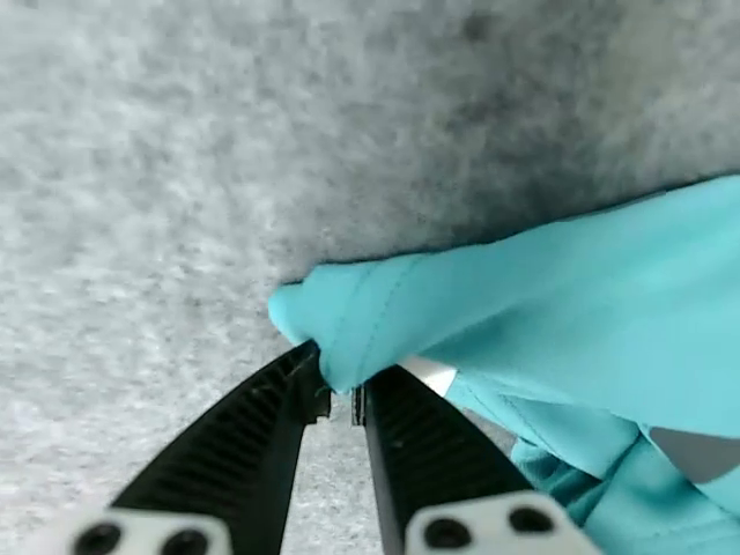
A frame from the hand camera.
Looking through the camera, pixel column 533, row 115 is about 3.6 inches away.
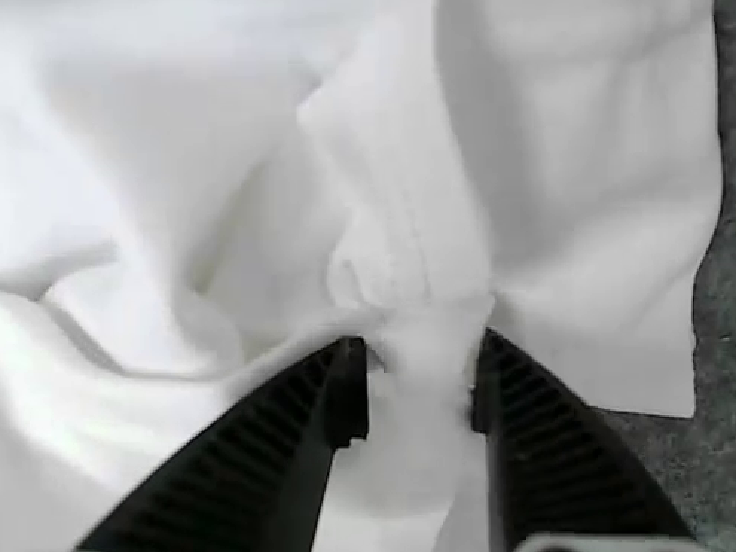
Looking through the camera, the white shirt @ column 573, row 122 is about 4.7 inches away.
